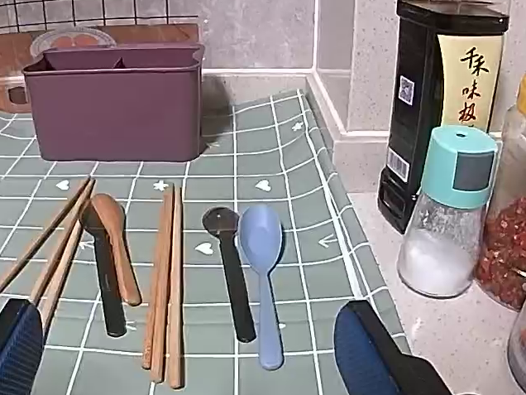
Measure the width of the purple utensil holder from the image. Round it.
=> ~18 cm
The soy sauce bottle vs the purple utensil holder, which is nearer the lens?
=> The soy sauce bottle
The wooden chopstick at (87, 183) vs the blue spoon, which is nearer the lens?
=> The blue spoon
The wooden chopstick at (87, 183) to the purple utensil holder at (128, 101), how far? Round it.
=> ~9 cm
